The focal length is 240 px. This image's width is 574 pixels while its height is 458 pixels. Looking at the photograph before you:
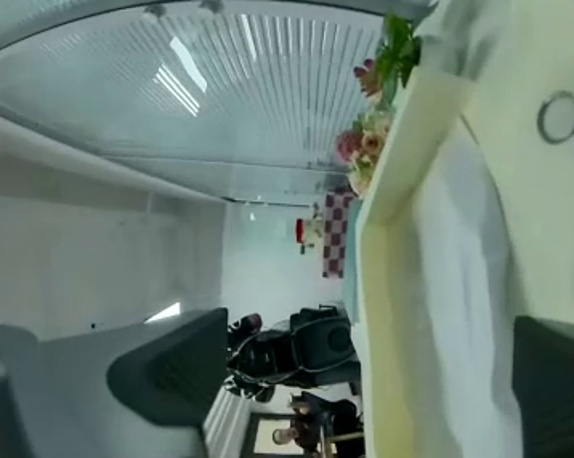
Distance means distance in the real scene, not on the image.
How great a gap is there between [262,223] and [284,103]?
153.53 inches

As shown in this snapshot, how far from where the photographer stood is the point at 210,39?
39.9 centimetres

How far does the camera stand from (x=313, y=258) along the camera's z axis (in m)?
4.40

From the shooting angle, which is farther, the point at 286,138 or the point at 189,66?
the point at 286,138

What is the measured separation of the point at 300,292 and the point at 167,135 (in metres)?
3.85

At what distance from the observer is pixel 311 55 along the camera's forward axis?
0.41m

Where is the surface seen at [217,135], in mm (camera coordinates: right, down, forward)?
(-304, -379, 991)

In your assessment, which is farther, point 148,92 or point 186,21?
point 148,92

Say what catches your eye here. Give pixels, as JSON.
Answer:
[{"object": "cream tray", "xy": [390, 314]}]

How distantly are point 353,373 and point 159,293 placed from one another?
147.29 inches

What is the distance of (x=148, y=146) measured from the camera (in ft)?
4.17

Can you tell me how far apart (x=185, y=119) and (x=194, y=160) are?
70.9 centimetres

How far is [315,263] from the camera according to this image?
440.5 cm

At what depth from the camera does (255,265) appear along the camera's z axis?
15.063 ft

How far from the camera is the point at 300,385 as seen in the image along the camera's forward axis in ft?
5.09

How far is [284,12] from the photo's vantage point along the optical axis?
304 millimetres

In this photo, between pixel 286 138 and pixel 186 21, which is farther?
pixel 286 138

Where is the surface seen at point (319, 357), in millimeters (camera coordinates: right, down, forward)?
(182, 869, 1562)
